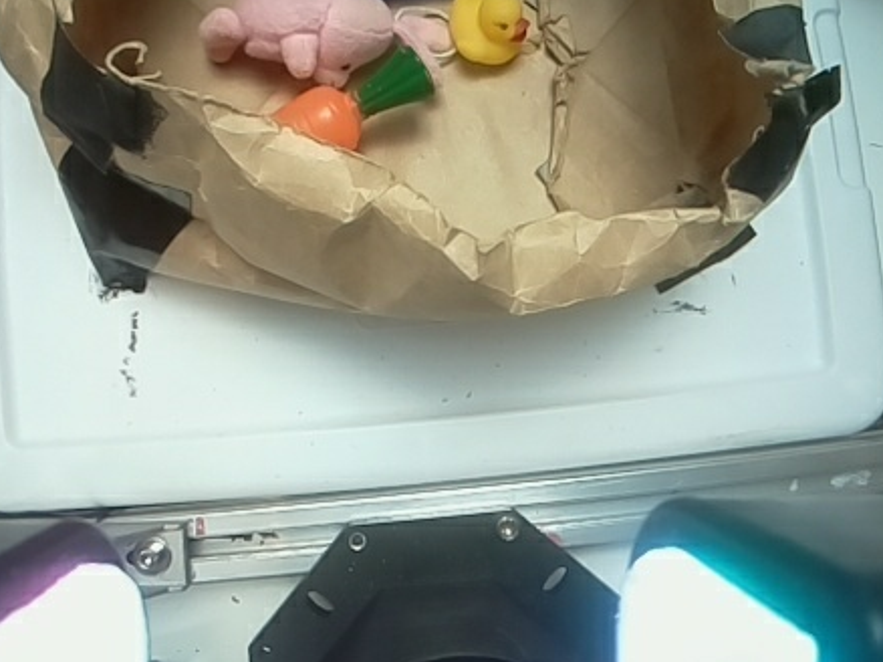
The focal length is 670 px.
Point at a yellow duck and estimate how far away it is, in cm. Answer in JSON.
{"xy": [488, 29], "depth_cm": 27.0}
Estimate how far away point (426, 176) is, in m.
0.29
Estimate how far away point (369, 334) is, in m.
0.28
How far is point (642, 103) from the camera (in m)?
0.29
